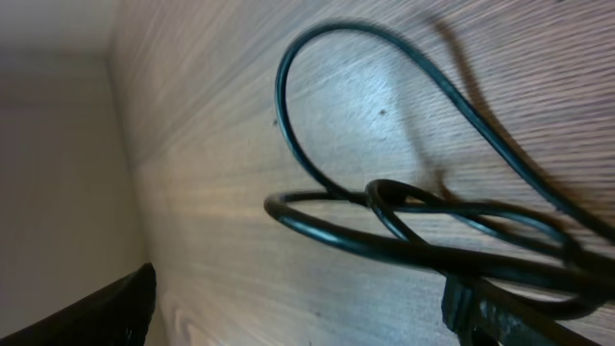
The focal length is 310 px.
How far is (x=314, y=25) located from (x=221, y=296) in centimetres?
37.2

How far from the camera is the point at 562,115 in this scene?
12.2 centimetres

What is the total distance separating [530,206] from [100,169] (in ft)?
2.648

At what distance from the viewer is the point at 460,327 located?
8.9 centimetres

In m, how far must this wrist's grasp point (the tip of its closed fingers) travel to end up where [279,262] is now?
0.215

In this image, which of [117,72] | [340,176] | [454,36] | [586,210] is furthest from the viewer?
[117,72]

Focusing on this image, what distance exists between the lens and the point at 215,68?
329 millimetres

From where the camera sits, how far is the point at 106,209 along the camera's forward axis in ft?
2.331

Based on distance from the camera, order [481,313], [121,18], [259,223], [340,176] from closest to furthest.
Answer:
[481,313]
[340,176]
[259,223]
[121,18]

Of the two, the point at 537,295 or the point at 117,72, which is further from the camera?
the point at 117,72

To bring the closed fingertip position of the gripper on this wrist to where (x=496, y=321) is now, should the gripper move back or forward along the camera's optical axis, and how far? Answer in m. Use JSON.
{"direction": "back", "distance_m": 0.021}

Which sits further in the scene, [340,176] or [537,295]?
[340,176]

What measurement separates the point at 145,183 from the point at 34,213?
0.235m

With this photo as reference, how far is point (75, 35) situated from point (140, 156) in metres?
0.269

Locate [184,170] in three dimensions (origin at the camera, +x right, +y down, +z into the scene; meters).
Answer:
(-0.174, -0.003, 0.453)

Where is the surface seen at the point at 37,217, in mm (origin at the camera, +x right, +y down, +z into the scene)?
(-551, 94, 638)

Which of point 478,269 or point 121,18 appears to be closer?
point 478,269

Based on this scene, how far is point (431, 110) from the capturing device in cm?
16.2

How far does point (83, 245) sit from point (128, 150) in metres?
0.230

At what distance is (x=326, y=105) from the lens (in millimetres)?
218

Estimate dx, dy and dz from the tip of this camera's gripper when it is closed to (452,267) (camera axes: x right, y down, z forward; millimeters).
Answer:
(46, -5, 1)

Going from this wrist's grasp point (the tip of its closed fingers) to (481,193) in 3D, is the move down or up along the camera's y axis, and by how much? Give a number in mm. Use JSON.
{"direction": "up", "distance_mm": 25}

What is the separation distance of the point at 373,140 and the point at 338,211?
0.062 metres

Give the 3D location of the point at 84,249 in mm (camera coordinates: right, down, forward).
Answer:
(-486, 170, 681)

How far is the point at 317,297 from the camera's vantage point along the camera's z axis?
0.872 feet

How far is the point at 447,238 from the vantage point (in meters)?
0.168

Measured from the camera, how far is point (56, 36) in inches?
23.74
